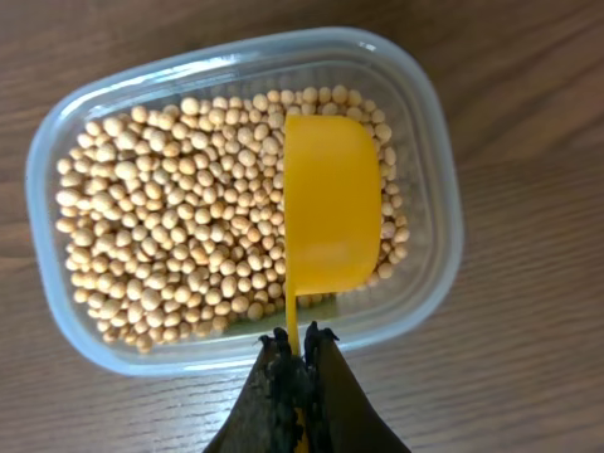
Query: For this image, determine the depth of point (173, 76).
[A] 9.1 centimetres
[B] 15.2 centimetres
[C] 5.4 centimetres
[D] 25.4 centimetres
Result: [B]
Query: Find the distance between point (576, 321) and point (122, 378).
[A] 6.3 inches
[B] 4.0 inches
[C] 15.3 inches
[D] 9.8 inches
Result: [D]
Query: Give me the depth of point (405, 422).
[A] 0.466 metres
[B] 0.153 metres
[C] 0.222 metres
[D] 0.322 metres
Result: [C]
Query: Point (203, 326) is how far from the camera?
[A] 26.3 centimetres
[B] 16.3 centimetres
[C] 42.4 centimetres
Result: [B]
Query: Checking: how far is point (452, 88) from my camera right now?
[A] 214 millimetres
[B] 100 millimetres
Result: [A]
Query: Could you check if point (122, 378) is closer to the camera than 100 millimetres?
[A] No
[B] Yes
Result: [A]
